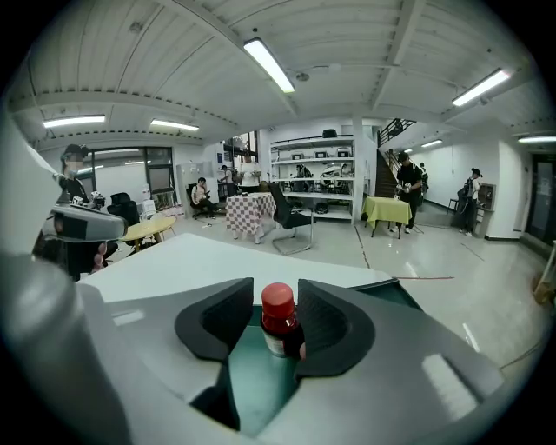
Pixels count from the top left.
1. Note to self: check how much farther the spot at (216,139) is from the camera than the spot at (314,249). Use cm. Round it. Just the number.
251
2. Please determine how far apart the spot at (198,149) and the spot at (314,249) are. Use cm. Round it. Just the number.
590
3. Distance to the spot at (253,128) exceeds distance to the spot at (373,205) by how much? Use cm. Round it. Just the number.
168
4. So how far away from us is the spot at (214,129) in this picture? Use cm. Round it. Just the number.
394
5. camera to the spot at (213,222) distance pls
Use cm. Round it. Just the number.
353
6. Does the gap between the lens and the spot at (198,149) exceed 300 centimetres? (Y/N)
Y.
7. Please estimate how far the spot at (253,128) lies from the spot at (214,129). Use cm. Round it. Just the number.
149
